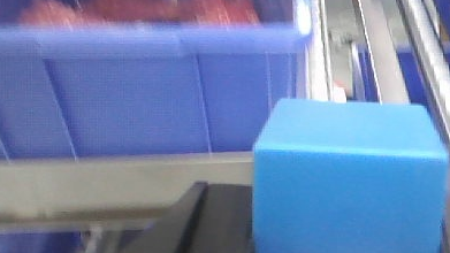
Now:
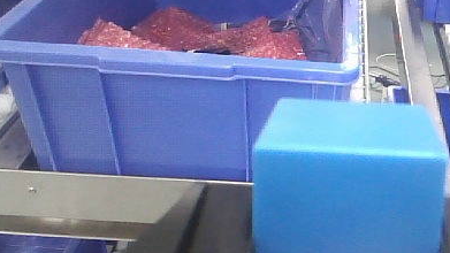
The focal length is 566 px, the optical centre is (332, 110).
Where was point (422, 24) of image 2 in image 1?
out of view
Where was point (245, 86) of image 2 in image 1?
[198, 61]
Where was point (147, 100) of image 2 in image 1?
[97, 82]
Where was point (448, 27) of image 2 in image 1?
out of view
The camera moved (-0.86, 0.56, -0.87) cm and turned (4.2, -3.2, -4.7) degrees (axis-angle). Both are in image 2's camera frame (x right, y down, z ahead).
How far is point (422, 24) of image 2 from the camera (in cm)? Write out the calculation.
In image 1: out of view, so can't triangulate
Depth by eye: about 103.5 cm
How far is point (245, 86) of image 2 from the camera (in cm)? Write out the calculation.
In image 1: (198, 61)
Lens distortion: small
Without the rotation = (198, 61) rotated by (-4.2, 3.2, 4.7) degrees = (234, 94)
Shift in x = 234 - 245 = -11 px
Pixels from centre = 234 - 332 = -98 px
Depth = (focal length * move right - pixels from centre * move ahead) / shift = (566 * (-0.86) - (-98) * (-0.87)) / (-11) = (-486.76 - 85.26) / (-11) = -572.02 / (-11) = 52.0 cm
